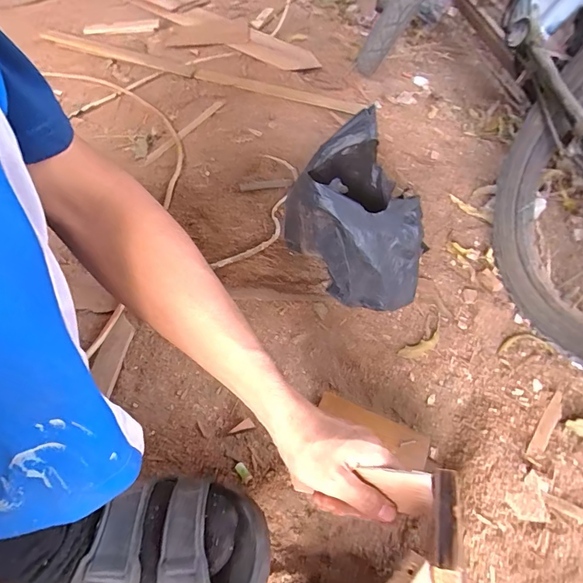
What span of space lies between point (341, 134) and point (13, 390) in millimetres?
386

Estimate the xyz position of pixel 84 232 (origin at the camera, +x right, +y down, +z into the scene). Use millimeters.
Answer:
(-152, -43, 298)

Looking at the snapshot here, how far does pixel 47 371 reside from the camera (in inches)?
8.49

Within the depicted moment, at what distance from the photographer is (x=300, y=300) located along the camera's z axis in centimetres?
60.3

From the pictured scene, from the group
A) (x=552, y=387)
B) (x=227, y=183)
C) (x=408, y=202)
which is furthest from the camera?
(x=227, y=183)

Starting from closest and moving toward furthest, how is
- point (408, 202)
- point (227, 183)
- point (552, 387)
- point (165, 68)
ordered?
1. point (408, 202)
2. point (552, 387)
3. point (227, 183)
4. point (165, 68)

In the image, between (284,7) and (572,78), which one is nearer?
(572,78)

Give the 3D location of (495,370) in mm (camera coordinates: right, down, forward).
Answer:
(291, 112, 577)

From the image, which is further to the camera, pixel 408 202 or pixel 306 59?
pixel 306 59

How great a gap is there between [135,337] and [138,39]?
1.132m

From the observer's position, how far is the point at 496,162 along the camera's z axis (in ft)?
2.965

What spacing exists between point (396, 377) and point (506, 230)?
32.8cm

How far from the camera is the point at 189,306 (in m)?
0.321

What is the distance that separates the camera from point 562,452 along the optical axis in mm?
503

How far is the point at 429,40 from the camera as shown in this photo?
143.4 centimetres

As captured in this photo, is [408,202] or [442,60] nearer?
[408,202]

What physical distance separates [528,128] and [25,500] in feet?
2.564

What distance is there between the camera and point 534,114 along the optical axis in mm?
631

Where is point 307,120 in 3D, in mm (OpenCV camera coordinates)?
(39, -419, 994)

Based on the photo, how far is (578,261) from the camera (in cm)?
73.9

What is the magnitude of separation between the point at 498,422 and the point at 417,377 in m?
0.110

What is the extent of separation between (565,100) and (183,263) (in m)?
0.570

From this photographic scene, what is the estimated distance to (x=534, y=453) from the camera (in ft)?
1.645
